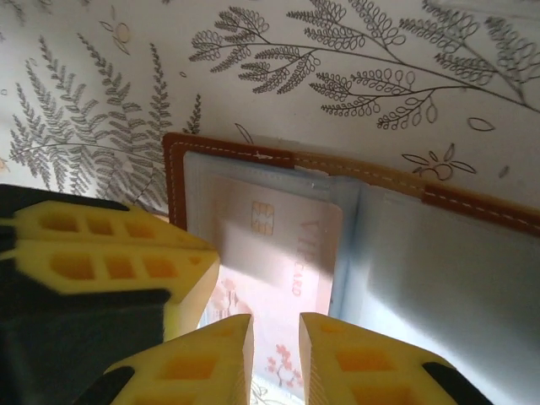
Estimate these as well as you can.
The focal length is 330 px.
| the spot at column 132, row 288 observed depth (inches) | 3.3 |
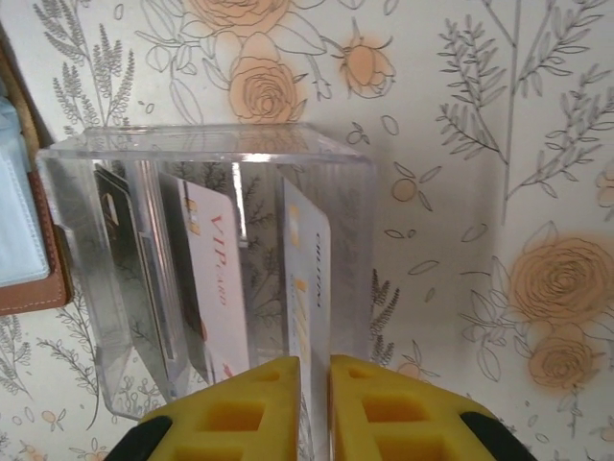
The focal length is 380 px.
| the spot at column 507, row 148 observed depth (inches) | 5.4 |
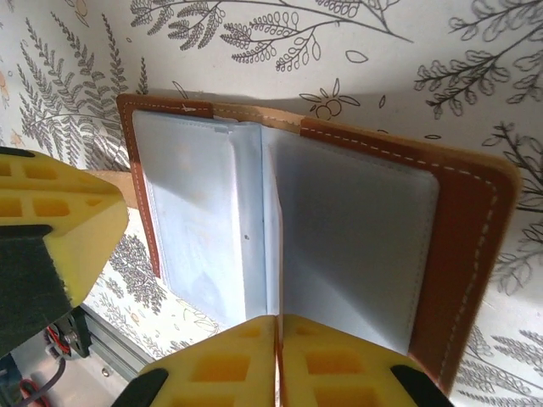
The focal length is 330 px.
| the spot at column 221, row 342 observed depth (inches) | 2.9 |
